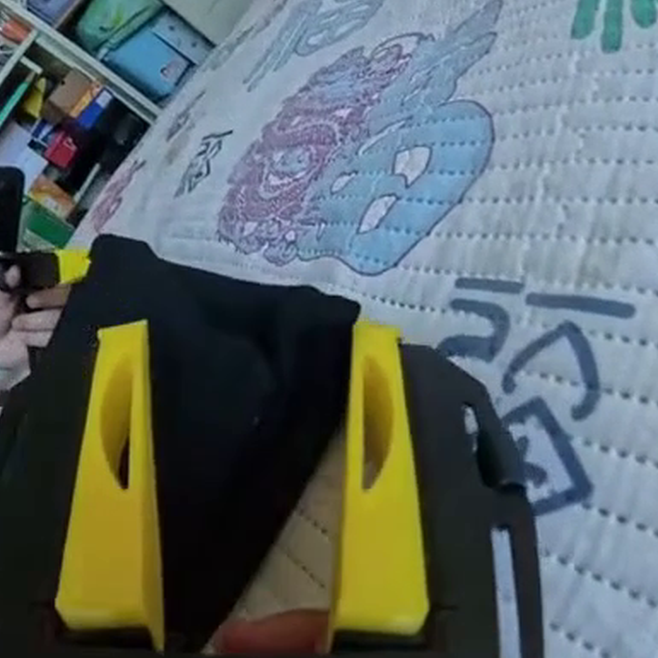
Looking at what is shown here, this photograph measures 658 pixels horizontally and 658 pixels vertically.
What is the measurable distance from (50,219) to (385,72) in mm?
2153

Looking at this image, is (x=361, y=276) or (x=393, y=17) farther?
(x=393, y=17)

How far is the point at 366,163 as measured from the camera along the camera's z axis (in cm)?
21.5

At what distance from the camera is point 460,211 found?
16.2 cm

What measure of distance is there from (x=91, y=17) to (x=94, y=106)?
0.46m

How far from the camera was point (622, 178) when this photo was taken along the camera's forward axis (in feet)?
0.41

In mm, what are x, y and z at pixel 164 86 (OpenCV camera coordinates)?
(-780, -1218, 2129)

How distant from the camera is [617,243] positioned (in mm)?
119

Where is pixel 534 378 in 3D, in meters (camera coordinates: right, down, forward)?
(0.053, 0.012, 0.119)

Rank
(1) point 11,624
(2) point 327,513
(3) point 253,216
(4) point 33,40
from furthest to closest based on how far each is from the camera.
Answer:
(4) point 33,40, (3) point 253,216, (2) point 327,513, (1) point 11,624

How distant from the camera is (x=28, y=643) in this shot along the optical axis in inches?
1.86

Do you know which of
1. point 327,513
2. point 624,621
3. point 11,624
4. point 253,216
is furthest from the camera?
point 253,216

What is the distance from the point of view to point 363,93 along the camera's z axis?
0.25 m

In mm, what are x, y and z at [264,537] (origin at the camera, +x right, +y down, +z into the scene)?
(-20, 69, 149)

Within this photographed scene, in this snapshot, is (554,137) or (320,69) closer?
(554,137)

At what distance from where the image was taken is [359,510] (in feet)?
0.24

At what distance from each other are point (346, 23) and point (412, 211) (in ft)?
0.79

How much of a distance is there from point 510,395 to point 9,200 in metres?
0.41

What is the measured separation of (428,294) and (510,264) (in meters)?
0.03

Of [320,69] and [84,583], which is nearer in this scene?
[84,583]

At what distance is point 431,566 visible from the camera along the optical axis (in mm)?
67

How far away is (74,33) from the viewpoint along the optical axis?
176.8cm

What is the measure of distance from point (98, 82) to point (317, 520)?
2.23 metres
